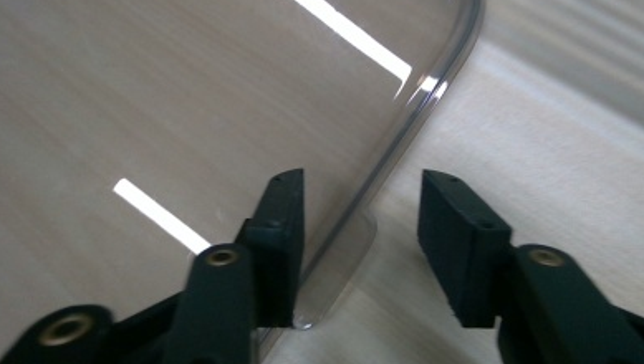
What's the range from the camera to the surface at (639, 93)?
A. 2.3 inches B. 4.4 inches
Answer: B
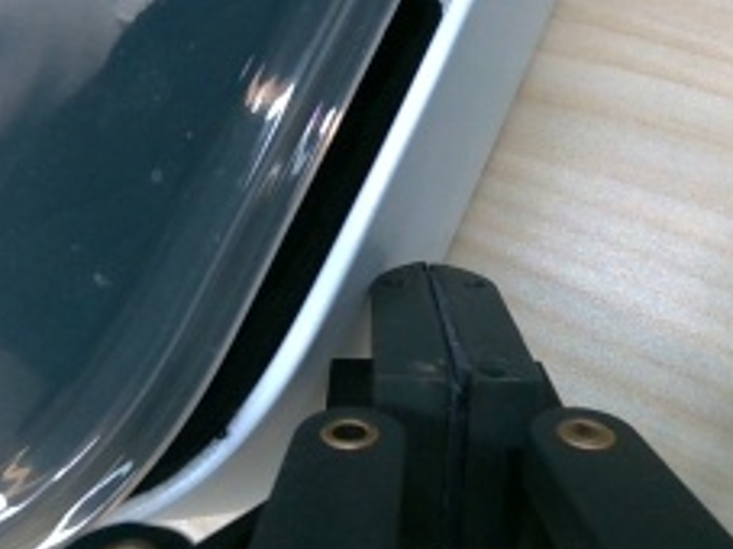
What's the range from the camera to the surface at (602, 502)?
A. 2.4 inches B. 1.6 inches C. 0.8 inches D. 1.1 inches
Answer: A
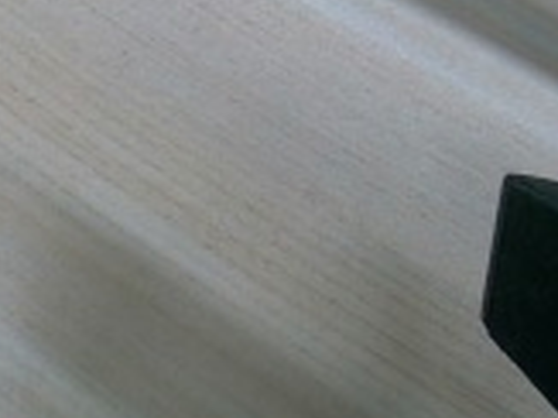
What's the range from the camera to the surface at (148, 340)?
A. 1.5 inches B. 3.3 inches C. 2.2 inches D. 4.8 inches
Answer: D
